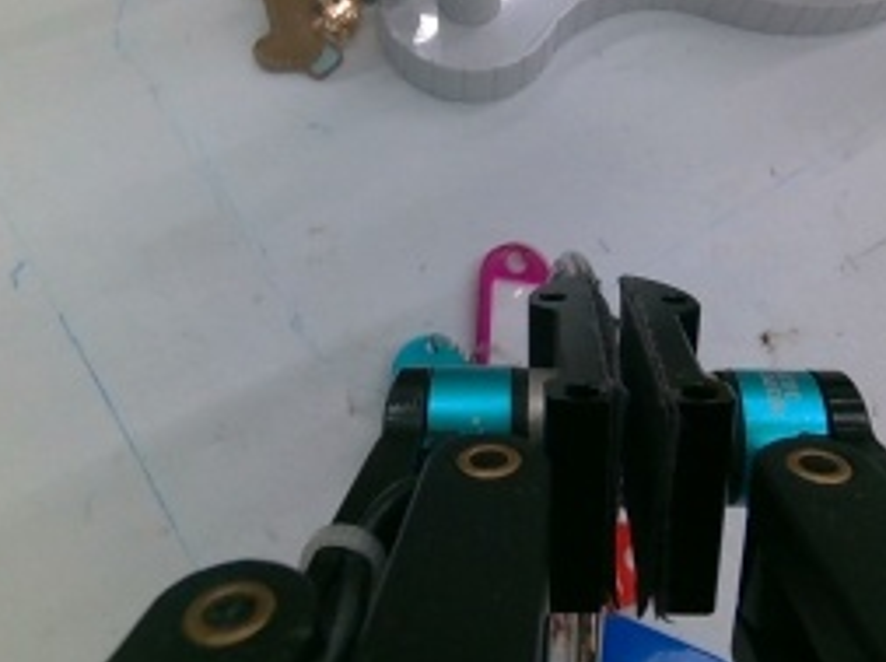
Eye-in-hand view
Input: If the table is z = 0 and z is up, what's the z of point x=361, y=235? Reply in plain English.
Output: It's 0in up.
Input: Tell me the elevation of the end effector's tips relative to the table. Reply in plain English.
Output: The tips are 4in up.
